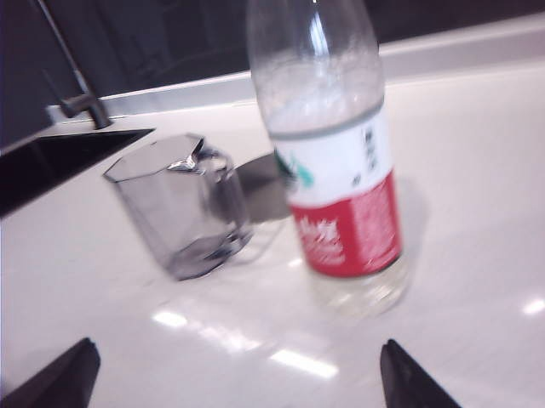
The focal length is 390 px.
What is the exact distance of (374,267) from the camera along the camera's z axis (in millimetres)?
225

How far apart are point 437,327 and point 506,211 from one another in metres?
0.126

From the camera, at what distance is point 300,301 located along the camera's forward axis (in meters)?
0.274

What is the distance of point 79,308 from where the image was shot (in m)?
0.336

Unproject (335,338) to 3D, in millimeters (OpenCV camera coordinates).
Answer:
(36, 84, 240)

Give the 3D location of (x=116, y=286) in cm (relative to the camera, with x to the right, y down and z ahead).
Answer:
(-14.4, 7.5, 34.8)

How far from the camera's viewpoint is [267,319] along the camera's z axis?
0.877ft

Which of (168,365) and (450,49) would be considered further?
(450,49)

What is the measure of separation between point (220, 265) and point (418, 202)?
0.180m

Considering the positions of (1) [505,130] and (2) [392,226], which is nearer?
(2) [392,226]

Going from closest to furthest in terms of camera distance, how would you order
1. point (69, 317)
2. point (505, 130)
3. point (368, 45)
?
point (368, 45)
point (69, 317)
point (505, 130)

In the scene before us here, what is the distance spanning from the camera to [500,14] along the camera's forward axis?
53.0 cm

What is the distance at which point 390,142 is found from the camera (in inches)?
17.83

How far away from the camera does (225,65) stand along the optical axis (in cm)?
80.1

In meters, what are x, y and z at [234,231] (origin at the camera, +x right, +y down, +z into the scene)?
(-0.034, 0.023, 0.307)

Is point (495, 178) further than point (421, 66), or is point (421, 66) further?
point (421, 66)

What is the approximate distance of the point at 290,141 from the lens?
0.190m

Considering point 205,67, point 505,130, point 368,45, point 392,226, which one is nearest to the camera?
point 368,45

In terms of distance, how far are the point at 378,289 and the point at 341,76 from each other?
0.130 meters

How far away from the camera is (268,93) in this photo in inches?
7.37

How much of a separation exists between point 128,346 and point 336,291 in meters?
0.157

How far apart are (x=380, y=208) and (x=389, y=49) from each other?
0.476 metres

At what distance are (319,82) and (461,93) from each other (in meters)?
0.411
